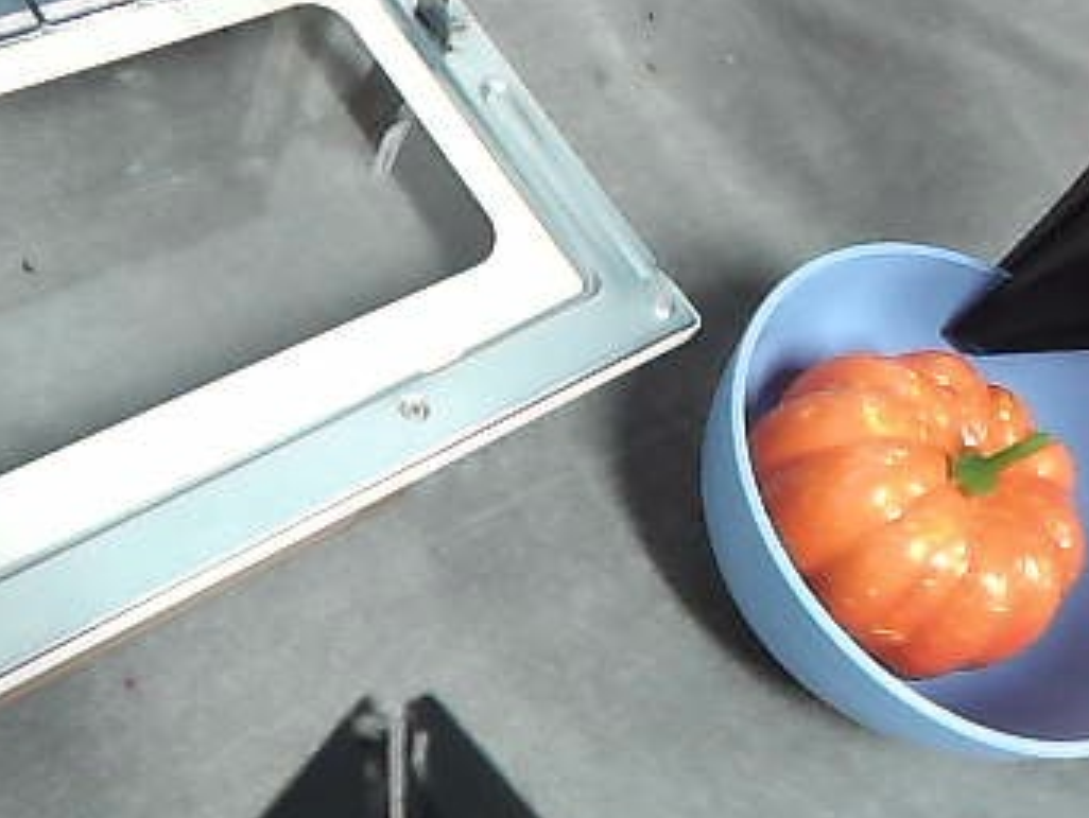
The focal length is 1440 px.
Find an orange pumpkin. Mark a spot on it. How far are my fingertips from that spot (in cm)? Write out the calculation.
Where the fingertips would meet: pixel (411, 743), depth ~ 12.3 cm
Orange pumpkin: pixel (918, 491), depth ~ 34.3 cm
Ahead = object depth - fingertip depth = 34.3 - 12.3 = 22.0 cm
Right of the fingertips ~ 12.2 cm
Down from the fingertips ~ -0.7 cm
Total distance = sqrt(ahead**2 + right**2 + down**2) = sqrt(22.0**2 + 12.2**2 + (-0.7)**2) = 25.2 cm
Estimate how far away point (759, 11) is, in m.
0.491
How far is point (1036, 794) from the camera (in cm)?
38.2
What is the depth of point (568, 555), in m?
0.373
